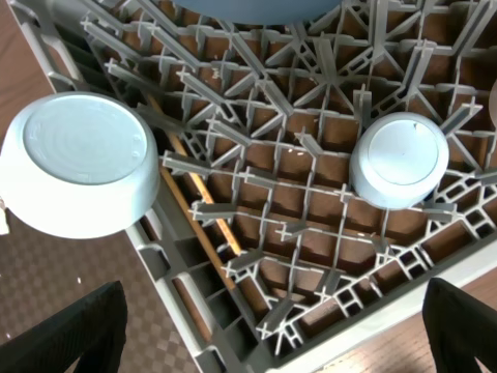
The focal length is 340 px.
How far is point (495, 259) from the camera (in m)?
0.268
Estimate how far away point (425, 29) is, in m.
0.310
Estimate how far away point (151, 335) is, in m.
0.371
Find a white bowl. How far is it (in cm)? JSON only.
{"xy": [77, 162], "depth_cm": 23.4}
